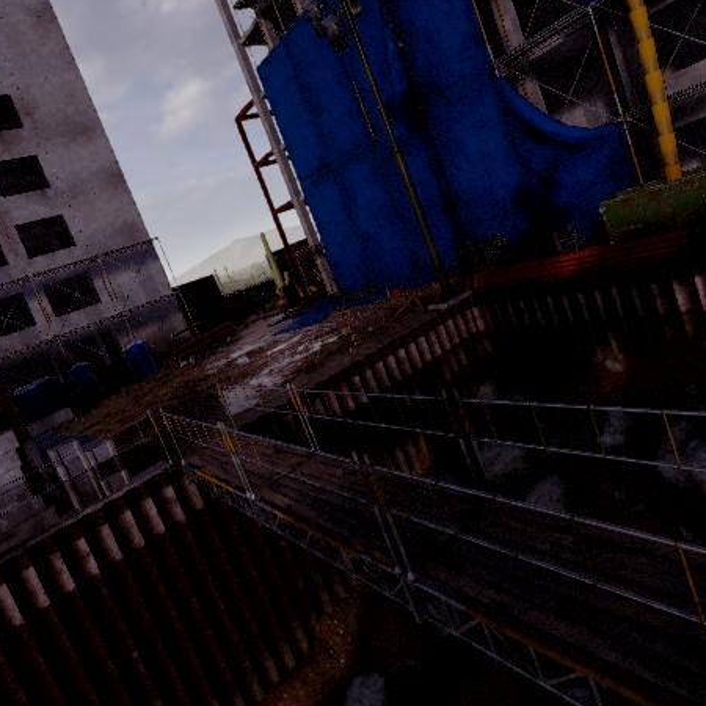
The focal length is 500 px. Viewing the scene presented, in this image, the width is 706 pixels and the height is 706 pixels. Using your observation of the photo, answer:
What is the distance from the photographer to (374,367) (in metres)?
15.8

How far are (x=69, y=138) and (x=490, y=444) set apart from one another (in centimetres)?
3277

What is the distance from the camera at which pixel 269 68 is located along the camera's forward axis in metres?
30.1

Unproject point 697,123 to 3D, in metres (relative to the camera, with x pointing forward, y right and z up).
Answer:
(20.67, 14.31, 9.63)

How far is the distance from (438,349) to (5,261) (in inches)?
1374

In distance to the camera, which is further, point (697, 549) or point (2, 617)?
point (2, 617)

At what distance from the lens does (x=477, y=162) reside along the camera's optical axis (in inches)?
877

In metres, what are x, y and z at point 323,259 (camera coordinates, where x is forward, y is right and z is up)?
(38.14, -2.30, 7.30)

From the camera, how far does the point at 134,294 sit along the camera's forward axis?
33.8 m

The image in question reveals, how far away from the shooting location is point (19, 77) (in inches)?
1176

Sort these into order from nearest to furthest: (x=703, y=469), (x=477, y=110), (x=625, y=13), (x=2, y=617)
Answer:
(x=703, y=469), (x=2, y=617), (x=625, y=13), (x=477, y=110)

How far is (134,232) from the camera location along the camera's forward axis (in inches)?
1333

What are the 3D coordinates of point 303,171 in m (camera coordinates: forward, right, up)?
(31.94, -3.29, 11.98)

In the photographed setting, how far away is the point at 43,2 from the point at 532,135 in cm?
3322

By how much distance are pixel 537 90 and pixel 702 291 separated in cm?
1301

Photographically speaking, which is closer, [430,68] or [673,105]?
[673,105]

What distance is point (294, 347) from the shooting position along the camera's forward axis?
2176cm

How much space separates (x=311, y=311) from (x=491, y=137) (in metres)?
16.0

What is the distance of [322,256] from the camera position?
3805 centimetres

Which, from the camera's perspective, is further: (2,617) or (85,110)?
(85,110)

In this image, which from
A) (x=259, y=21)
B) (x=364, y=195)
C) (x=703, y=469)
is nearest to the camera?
(x=703, y=469)

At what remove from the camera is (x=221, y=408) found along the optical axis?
1568 centimetres

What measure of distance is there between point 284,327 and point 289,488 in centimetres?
2211
